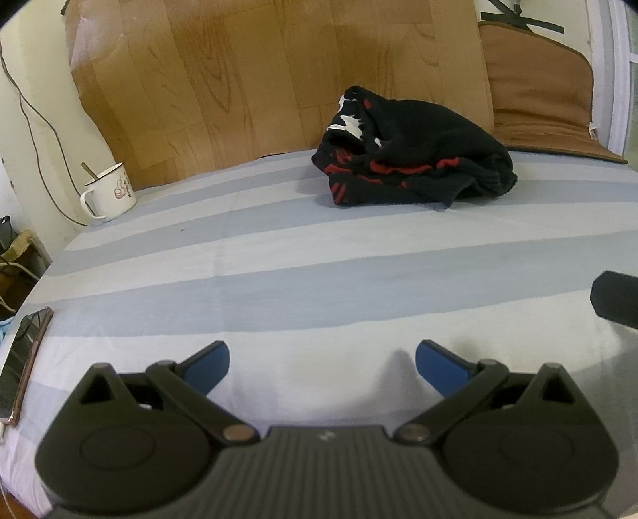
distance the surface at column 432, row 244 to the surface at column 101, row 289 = 14 in.
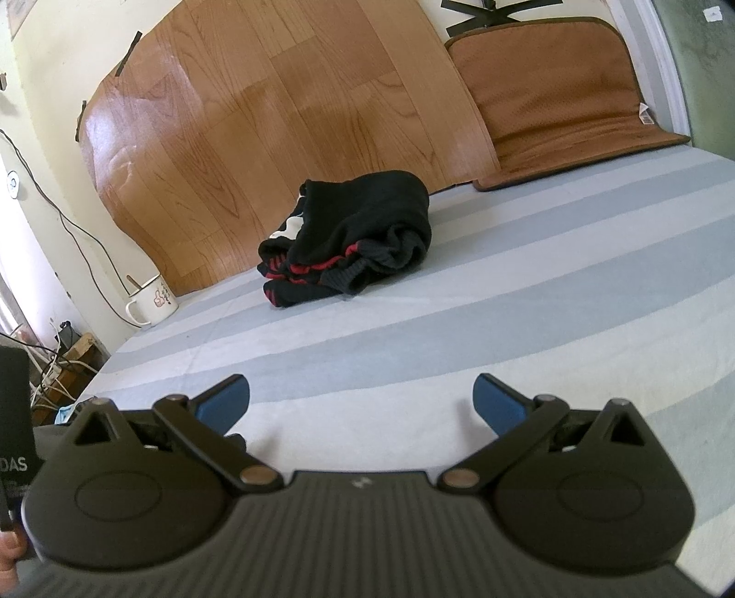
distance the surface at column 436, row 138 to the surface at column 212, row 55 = 17 in.
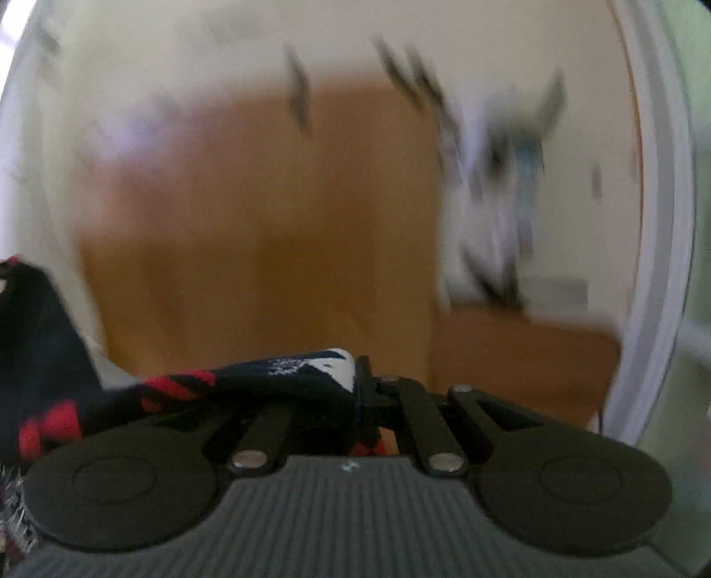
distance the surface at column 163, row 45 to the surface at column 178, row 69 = 4 in.
